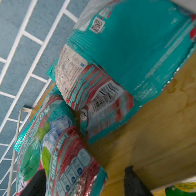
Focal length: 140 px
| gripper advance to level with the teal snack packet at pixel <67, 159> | 0.6 inches |
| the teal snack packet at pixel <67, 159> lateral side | Left |
